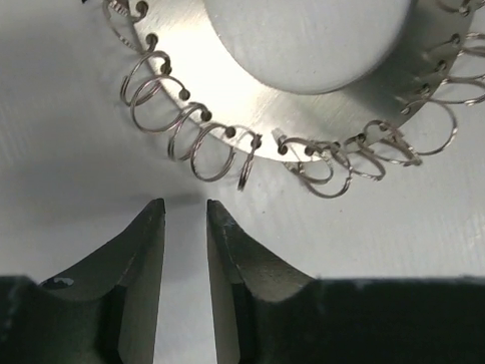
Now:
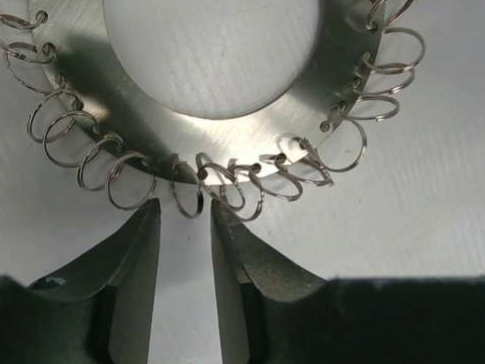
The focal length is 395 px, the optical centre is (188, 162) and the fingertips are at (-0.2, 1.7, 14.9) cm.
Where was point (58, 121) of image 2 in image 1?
[146, 84]
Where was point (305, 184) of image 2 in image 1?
[388, 164]
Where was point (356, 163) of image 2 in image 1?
[445, 145]
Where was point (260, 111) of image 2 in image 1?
[345, 89]
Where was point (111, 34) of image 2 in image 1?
out of view
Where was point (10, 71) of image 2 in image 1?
[105, 25]
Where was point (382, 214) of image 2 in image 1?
[451, 200]
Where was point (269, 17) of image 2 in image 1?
out of view
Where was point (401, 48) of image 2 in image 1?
out of view
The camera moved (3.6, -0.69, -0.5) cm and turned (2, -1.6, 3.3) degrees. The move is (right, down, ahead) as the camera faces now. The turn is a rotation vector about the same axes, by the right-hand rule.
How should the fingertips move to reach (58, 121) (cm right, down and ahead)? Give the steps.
Match in image 1: (146, 84)
Lens distortion: small
With the camera's turn undone = (146, 84) rotated by (-2, 1.6, -3.3) degrees = (153, 101)
Disparity in x = 153 - 58 = 95 px
Pixels from centre = 153 - 188 = -35 px
Depth = (focal length × move right - pixels from centre × move ahead) / disparity = (395 × 3.6 - (-35) × (-0.5)) / 95 = (1422 - 17.5) / 95 = 1404.5 / 95 = 14.8 cm
Right of the camera = (x - centre x) × depth / focal length = (58 - 188) × 14.8 / 395 = -4.9 cm
Down from the camera = (y - centre y) × depth / focal length = (121 - 162) × 14.8 / 395 = -1.5 cm
From the fingertips = (right, down, depth) - fingertips = (-4.9, -1.5, 14.8) - (-0.2, 1.7, 14.9) = (-4.7, -3.2, -0.1) cm
Between the fingers? no
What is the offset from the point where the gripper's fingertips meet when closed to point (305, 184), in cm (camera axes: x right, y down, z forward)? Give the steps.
Match in image 1: (388, 164)
Lens distortion: small
With the camera's turn undone = (388, 164) rotated by (-2, 1.6, -3.3) degrees = (402, 166)
Disparity in x = 402 - 305 = 97 px
Pixels from centre = 402 - 188 = 214 px
Depth = (focal length × move right - pixels from centre × move ahead) / disparity = (395 × 3.6 - 214 × (-0.5)) / 97 = (1422 - (-107)) / 97 = 1529 / 97 = 15.8 cm
Right of the camera = (x - centre x) × depth / focal length = (305 - 188) × 15.8 / 395 = 4.7 cm
Down from the camera = (y - centre y) × depth / focal length = (184 - 162) × 15.8 / 395 = 0.9 cm
From the fingertips = (right, down, depth) - fingertips = (4.7, 0.9, 15.8) - (-0.2, 1.7, 14.9) = (4.9, -0.8, 0.9) cm
Between the fingers? maybe
